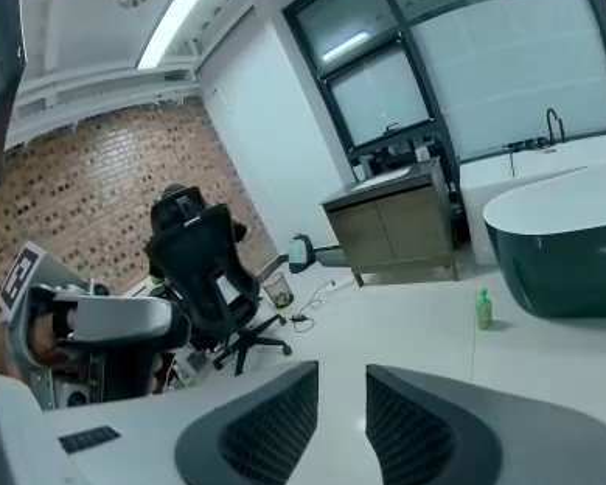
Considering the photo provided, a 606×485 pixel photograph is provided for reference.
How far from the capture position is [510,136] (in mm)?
1356

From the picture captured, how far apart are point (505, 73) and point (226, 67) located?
263.6cm

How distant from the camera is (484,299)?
842 mm

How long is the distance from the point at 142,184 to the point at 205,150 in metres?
0.851

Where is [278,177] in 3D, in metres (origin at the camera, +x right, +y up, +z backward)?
(-0.272, 0.704, -2.557)

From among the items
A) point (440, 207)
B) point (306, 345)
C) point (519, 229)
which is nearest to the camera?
point (519, 229)

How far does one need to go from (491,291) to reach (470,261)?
0.366 meters

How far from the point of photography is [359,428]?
80.7 centimetres

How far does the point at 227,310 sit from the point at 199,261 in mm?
303

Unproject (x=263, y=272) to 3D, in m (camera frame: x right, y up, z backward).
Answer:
(-0.502, -0.377, -2.960)

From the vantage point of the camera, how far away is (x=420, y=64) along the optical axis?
1473mm

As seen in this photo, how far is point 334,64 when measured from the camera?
1841mm

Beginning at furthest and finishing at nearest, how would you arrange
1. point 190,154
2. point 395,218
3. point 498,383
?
point 190,154
point 395,218
point 498,383

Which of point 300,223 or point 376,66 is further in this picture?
point 300,223

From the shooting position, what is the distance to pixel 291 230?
286.0cm

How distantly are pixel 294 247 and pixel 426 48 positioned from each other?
232.8 centimetres

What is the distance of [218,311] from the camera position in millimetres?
1292

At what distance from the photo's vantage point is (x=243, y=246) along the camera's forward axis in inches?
111.92

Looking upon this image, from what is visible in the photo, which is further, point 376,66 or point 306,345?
point 376,66

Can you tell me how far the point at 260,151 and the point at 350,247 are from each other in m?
1.581

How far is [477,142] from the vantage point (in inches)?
61.04

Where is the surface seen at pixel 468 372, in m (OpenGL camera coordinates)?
(0.686, -0.561, -0.761)

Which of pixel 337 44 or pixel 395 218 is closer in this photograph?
pixel 395 218
